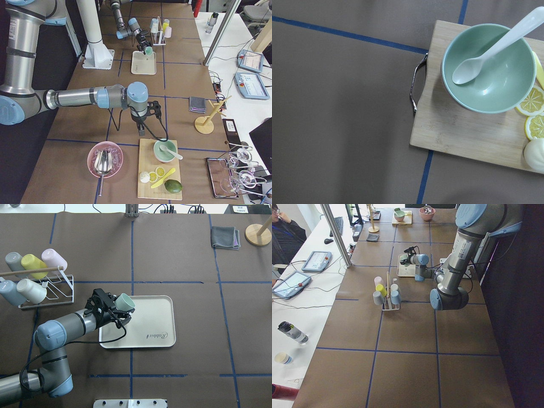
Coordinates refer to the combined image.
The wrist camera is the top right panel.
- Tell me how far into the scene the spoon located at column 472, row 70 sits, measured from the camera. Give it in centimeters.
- 32.7 cm
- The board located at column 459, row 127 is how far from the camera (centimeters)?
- 36.0 cm
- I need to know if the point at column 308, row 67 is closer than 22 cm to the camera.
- no
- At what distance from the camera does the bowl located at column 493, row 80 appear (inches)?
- 13.3 in
